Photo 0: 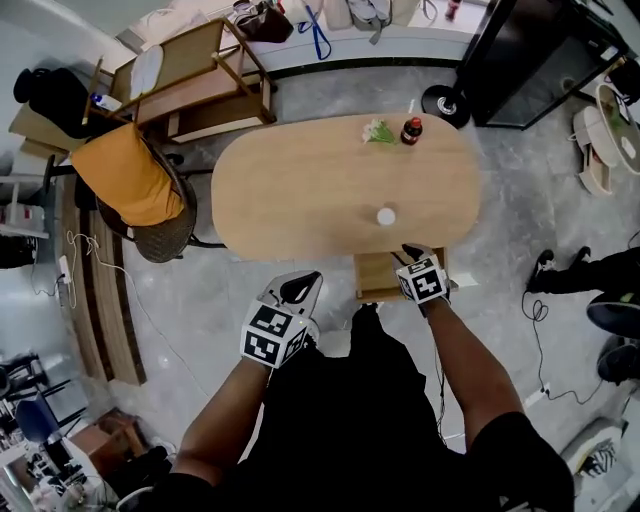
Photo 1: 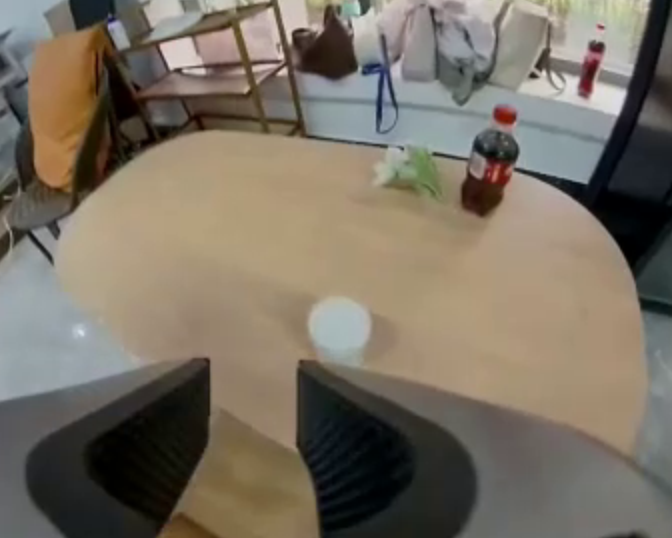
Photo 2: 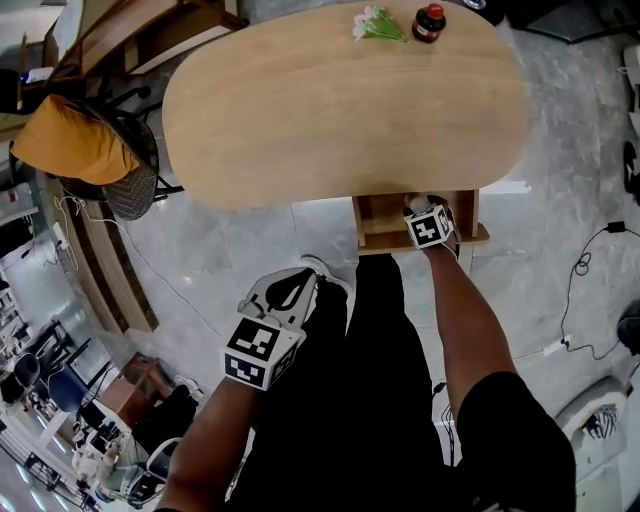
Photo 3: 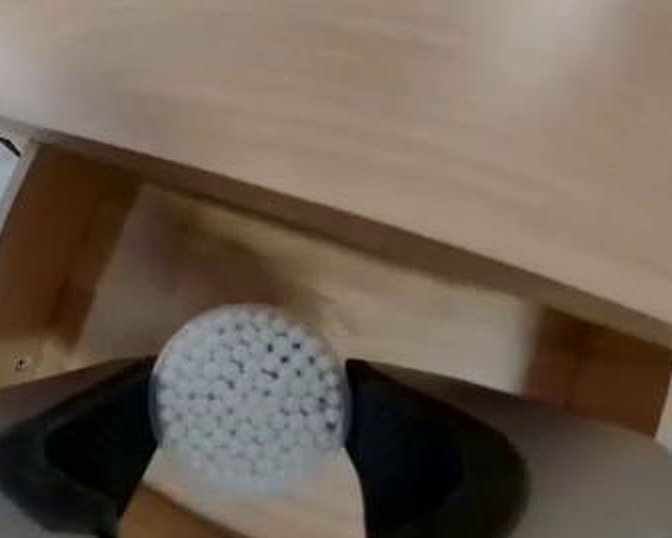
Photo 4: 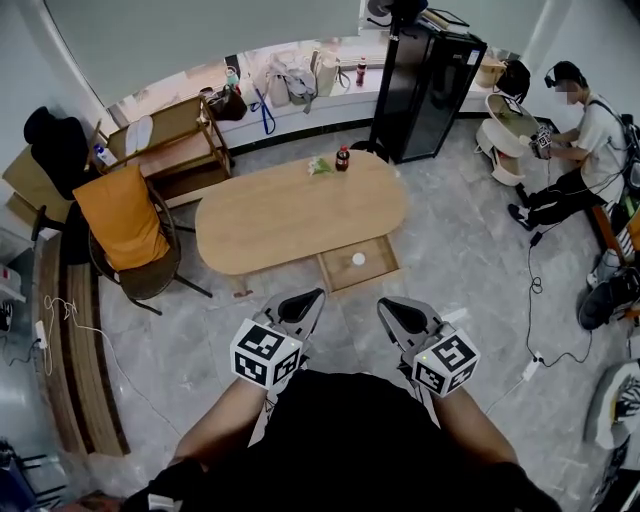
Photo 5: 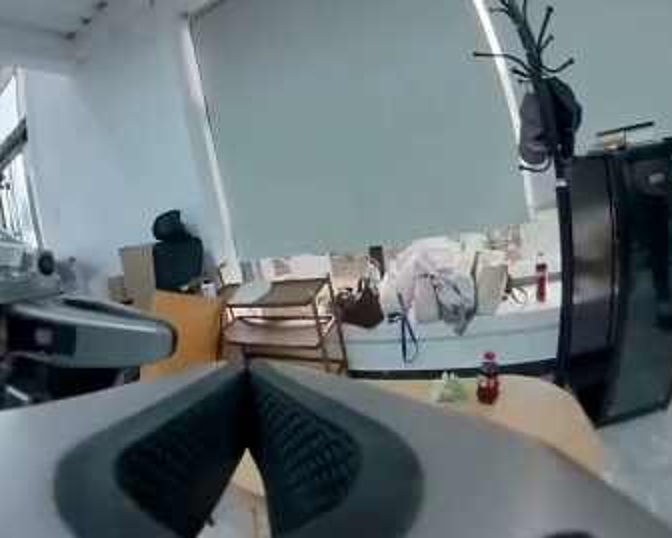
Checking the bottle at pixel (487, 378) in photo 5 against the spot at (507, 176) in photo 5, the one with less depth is the bottle at pixel (487, 378) in photo 5.
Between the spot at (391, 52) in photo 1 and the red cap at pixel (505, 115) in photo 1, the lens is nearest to the red cap at pixel (505, 115) in photo 1.
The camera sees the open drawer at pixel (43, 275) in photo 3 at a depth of 5.2 inches.
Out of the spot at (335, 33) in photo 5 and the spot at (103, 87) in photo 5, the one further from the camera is the spot at (103, 87) in photo 5.
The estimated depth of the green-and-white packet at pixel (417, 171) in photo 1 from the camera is 18.3 inches.
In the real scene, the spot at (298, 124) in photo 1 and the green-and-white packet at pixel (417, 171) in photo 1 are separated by 31.7 inches, point to point.
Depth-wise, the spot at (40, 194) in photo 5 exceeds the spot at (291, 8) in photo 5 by 30.7 inches.
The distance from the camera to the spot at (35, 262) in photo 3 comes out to 4.8 inches.
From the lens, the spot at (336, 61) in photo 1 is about 35.7 inches away.
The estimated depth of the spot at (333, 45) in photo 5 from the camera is 54.9 inches.
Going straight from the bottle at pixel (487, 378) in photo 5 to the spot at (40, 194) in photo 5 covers 151.9 inches.
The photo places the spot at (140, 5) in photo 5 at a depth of 50.3 inches.
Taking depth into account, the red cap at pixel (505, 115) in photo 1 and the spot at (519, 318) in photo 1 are 9.4 inches apart.
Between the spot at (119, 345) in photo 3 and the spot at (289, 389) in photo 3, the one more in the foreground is the spot at (289, 389) in photo 3.
